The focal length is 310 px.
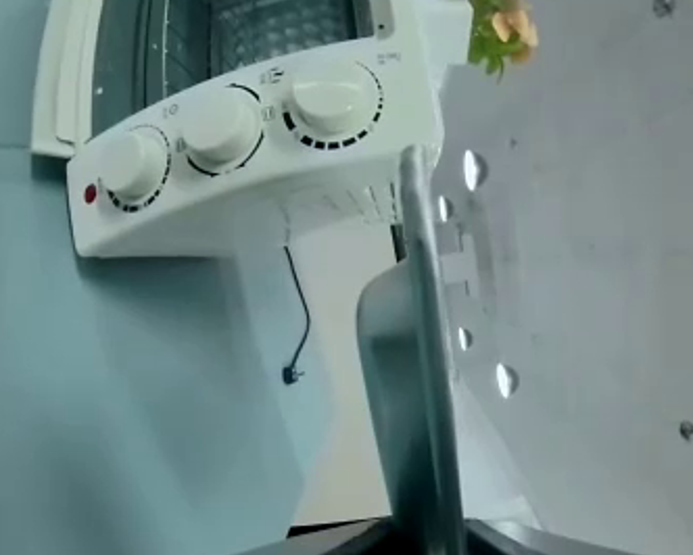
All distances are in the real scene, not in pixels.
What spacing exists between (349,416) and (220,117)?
0.797 m

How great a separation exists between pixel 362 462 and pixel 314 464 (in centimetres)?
33.1

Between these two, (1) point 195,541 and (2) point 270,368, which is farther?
(2) point 270,368

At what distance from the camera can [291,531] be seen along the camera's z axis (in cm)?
86.9

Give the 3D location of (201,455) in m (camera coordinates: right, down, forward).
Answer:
(-0.163, 0.177, 0.296)

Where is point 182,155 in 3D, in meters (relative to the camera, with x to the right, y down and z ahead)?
(-0.096, -0.073, 0.186)

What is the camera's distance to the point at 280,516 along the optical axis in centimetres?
37.9

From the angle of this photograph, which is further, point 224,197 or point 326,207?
point 326,207

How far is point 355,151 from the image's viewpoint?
0.552 ft

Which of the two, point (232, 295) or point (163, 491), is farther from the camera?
point (232, 295)

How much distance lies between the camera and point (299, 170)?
175 mm

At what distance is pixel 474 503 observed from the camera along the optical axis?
340.8cm

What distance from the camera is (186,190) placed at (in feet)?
0.608

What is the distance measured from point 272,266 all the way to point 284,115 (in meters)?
0.488

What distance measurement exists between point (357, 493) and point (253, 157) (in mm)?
976

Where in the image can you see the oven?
[243,46]

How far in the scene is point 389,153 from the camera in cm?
16.7

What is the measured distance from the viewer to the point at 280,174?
0.579 feet
